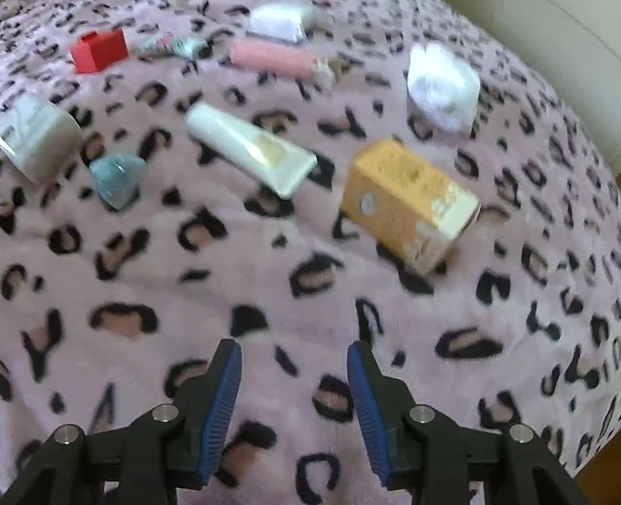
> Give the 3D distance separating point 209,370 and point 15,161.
In the real scene, point 209,370 and point 15,161 are separated by 25.3 centimeters, point to point.
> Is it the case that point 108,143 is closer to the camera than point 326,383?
Nope.
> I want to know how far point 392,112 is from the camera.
The camera's distance to point 392,112 comes out to 29.7 centimeters.
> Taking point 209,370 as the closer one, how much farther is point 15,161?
Point 15,161 sits deeper in the scene than point 209,370, by 9.4 centimeters.
